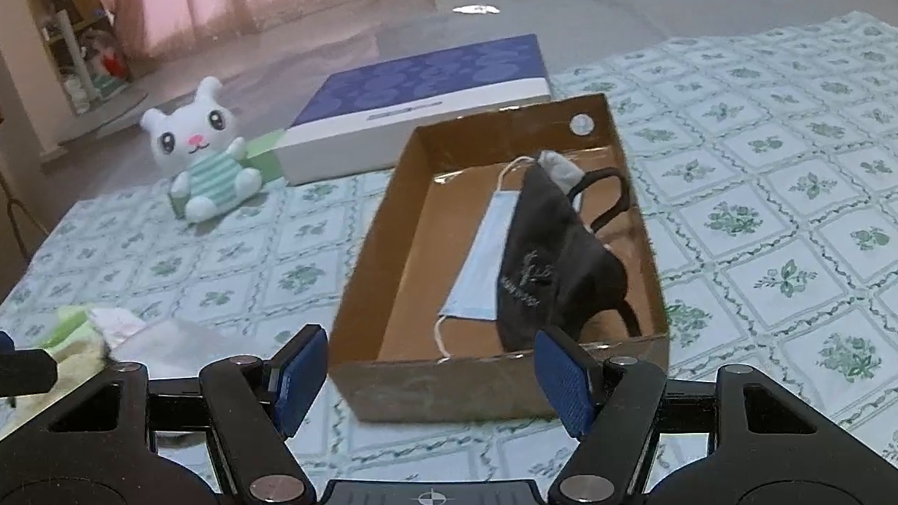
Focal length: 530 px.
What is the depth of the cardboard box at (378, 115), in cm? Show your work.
Actual span ≈ 35.7 cm
Endpoints: (279, 140), (545, 74)
Span in pixels = sqrt((545 - 279)^2 + (140 - 74)^2) = 274 px
Distance from the camera = focal length * actual span / span in pixels = 530 * 35.7 / 274 = 69.1 cm
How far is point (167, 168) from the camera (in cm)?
64.3
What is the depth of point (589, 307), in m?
0.31
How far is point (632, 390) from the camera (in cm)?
8.2
